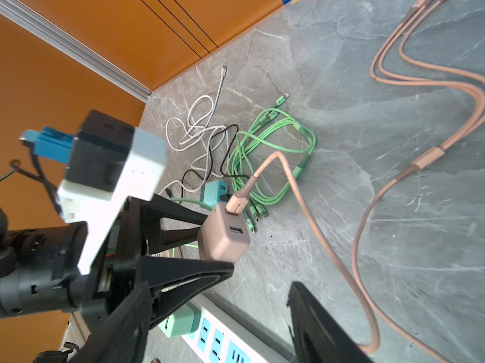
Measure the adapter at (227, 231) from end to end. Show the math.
Actual size ≈ 4.2 cm
Edges: (210, 259), (238, 214)
Apparent size = √((238 − 210)² + (259 − 214)²) = 53 px
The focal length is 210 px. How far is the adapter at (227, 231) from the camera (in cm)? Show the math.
Depth = focal length × actual size ÷ apparent size = 210 × 4.2 ÷ 53 = 16.6 cm
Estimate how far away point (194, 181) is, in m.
0.445
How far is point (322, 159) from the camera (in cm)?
26.7
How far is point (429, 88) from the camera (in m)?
0.214
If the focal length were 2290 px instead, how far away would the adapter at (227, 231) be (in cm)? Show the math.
Depth = focal length × actual size ÷ apparent size = 2290 × 4.2 ÷ 53 = 181.5 cm
